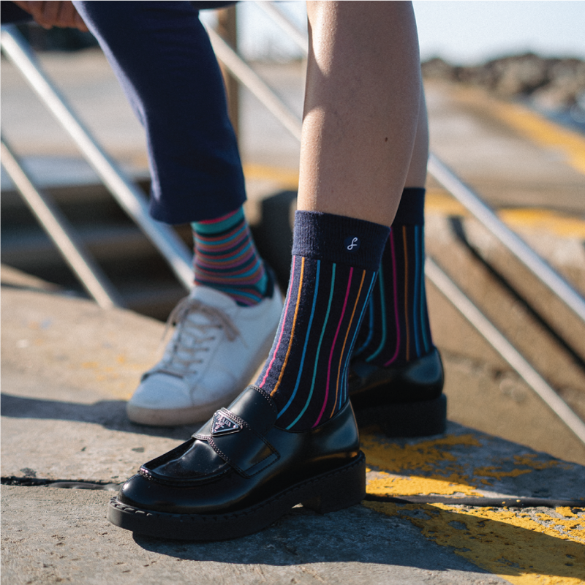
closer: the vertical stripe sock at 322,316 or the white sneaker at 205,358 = The vertical stripe sock.
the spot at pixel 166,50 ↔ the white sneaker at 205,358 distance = 35.3 cm.
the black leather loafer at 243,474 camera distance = 88.2 cm.
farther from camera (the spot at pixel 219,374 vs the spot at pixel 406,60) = The spot at pixel 219,374.
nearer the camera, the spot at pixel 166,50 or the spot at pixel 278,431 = The spot at pixel 278,431.
